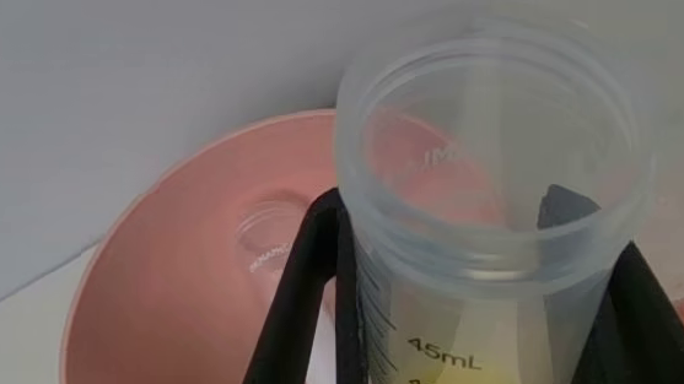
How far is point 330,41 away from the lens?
1.215 ft

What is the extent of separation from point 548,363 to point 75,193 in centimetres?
30.6

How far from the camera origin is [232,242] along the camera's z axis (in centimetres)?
31.0

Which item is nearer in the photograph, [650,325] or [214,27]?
[650,325]

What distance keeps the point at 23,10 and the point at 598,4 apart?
25.1cm

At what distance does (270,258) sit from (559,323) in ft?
0.671

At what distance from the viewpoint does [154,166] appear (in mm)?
376

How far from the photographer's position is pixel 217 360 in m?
0.307

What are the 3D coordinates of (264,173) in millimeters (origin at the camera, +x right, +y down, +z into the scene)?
(-29, -7, 306)

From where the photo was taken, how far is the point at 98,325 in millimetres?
277

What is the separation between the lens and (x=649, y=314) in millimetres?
93

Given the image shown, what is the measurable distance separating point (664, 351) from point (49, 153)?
30.7cm

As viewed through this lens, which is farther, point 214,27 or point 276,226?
point 214,27

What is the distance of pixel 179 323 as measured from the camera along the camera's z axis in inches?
11.94

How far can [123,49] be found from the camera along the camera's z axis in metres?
0.329

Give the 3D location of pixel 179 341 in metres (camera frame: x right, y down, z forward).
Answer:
(-0.061, 0.057, 0.302)

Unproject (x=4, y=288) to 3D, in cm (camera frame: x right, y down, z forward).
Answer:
(-16.2, 4.7, 38.9)

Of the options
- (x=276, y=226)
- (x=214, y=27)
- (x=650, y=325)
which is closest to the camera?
(x=650, y=325)

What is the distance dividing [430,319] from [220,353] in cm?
22.8

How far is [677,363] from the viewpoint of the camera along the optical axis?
0.086 metres

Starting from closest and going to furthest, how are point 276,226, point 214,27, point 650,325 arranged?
point 650,325 < point 276,226 < point 214,27

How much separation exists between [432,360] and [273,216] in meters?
0.213
